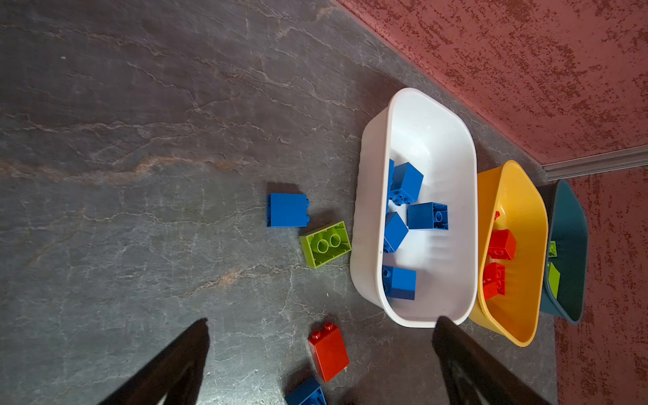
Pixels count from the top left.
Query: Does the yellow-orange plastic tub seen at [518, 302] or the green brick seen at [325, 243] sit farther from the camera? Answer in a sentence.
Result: Of the yellow-orange plastic tub seen at [518, 302] and the green brick seen at [325, 243], the one farther from the camera is the yellow-orange plastic tub.
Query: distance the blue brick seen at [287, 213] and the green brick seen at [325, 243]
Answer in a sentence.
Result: The actual distance between the blue brick seen at [287, 213] and the green brick seen at [325, 243] is close to 2.0 inches.
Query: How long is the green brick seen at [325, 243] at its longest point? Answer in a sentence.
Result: Measured along its longest side, the green brick seen at [325, 243] is about 2.1 inches.
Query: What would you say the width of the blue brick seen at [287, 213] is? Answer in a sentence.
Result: For the blue brick seen at [287, 213], the width is 1.6 inches.
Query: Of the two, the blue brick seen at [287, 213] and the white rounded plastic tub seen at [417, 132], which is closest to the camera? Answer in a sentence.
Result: Between the blue brick seen at [287, 213] and the white rounded plastic tub seen at [417, 132], the one more in the foreground is the blue brick.
